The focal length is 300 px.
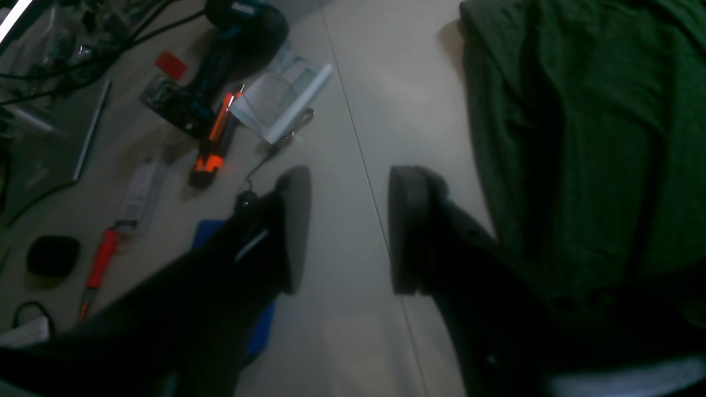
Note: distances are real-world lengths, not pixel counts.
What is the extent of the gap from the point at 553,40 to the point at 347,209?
0.241m

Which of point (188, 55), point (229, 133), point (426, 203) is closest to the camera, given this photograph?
point (426, 203)

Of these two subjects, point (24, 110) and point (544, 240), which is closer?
point (544, 240)

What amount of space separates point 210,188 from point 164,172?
0.103 m

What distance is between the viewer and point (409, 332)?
245 millimetres

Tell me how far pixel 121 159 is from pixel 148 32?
0.992ft

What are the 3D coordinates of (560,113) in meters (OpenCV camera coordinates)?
(0.167, -0.073, 0.247)

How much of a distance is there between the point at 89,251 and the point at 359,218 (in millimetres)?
435

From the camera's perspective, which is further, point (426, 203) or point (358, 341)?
point (358, 341)

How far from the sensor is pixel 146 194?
1.372 ft

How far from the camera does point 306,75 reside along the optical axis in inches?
15.33

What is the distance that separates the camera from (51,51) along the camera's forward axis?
637 mm

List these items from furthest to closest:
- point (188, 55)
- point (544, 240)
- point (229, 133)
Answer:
point (188, 55)
point (229, 133)
point (544, 240)

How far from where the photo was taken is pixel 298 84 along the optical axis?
1.279 ft

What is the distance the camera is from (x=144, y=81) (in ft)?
1.810

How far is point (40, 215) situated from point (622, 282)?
846 millimetres

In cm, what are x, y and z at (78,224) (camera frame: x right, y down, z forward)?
(-45.5, 3.7, 48.1)

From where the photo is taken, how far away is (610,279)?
0.669 feet

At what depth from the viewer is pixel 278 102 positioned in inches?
15.48

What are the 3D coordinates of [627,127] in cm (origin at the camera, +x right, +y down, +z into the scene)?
(20.6, -5.7, 22.7)

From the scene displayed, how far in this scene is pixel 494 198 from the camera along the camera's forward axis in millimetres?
251

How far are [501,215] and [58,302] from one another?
610 millimetres

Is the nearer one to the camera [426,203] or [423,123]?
[426,203]
